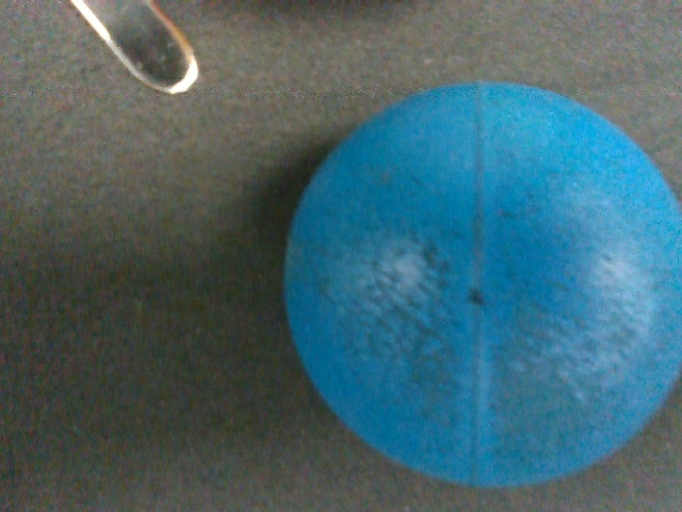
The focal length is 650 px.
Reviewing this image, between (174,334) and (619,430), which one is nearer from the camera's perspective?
(619,430)

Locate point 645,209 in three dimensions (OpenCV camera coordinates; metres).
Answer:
(0.040, -0.006, 0.085)

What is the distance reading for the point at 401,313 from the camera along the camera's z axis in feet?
0.268

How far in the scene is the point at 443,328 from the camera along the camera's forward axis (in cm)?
8.0

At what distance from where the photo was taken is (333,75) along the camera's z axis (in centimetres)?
13.8

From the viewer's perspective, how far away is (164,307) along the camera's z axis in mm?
139

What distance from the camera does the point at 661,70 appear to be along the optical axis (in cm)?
13.7

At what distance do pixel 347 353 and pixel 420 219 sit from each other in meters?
0.021

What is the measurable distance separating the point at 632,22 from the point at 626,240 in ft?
0.252

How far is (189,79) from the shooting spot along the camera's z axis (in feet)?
0.453

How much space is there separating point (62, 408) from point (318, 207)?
0.268 feet

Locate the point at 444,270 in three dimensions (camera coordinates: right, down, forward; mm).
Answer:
(13, 2, 80)

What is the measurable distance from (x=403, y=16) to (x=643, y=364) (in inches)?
3.48

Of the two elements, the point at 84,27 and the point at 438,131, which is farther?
the point at 84,27

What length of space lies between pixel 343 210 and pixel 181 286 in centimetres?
6.2

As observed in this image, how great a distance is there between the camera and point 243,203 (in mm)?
138

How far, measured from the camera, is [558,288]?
0.257 ft

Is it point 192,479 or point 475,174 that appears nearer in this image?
point 475,174

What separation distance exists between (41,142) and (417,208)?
0.095m

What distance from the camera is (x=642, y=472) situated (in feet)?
0.449

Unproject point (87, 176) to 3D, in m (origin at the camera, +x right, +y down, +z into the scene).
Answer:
(-0.054, -0.017, 0.139)
